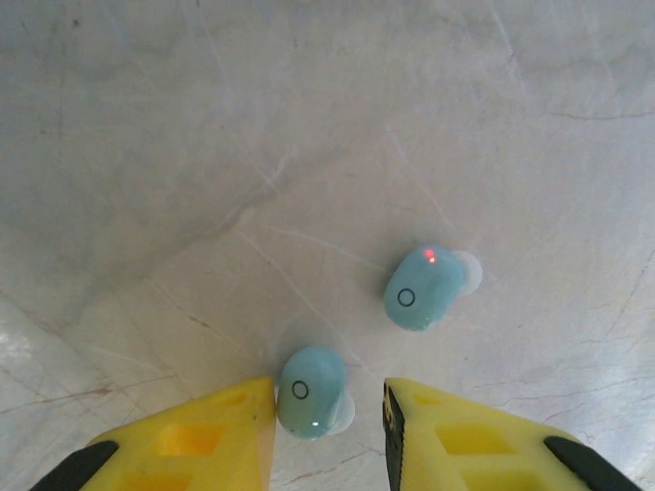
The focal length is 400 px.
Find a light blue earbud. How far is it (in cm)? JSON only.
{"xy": [314, 399], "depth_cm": 8.7}
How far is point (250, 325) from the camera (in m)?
0.09
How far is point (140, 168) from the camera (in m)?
0.07
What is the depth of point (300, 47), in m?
0.07
